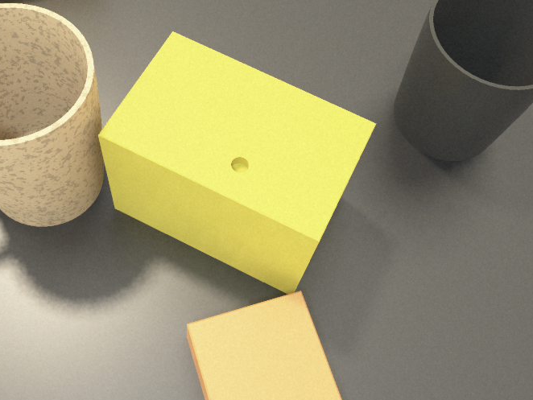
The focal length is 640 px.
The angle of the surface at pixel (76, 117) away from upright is 0°.
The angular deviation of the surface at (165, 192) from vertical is 0°.
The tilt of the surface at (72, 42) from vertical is 1°.
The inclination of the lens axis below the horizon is 63°.
